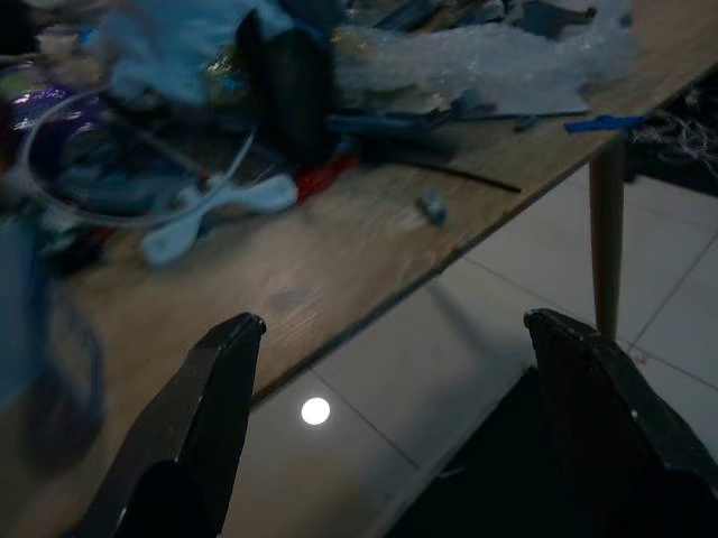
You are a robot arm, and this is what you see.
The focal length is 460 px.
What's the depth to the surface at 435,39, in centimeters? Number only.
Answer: 32.6
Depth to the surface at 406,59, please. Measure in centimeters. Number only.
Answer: 32.1
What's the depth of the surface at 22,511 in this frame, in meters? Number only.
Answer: 0.168
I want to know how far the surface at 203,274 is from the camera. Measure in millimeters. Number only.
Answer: 256
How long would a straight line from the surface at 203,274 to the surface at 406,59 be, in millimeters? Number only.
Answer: 203
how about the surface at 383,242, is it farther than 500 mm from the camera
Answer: No
